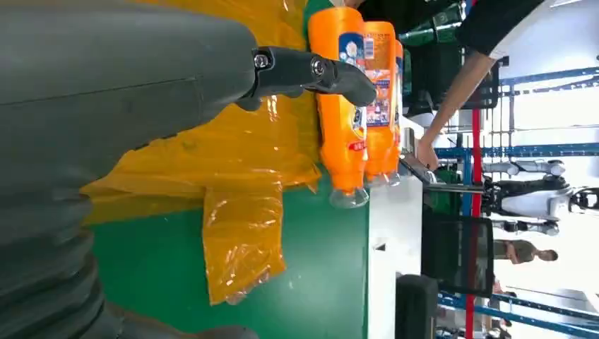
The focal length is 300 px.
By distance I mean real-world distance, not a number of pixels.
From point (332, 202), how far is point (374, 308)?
312 millimetres

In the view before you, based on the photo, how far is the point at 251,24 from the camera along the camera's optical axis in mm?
358

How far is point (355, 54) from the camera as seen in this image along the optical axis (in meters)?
0.437

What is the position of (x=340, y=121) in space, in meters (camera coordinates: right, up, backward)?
(0.053, 0.071, -0.439)

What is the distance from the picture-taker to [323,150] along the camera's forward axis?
0.457 m

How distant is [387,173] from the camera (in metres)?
0.573

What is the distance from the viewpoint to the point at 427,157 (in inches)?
36.50

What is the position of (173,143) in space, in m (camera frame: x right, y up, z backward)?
(-0.117, 0.025, -0.271)

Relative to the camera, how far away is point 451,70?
4.971ft

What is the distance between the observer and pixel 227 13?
12.97 inches

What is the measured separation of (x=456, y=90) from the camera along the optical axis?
0.810 metres

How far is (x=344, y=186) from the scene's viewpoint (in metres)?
0.469

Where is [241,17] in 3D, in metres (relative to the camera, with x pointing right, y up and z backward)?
(-0.071, 0.177, -0.346)
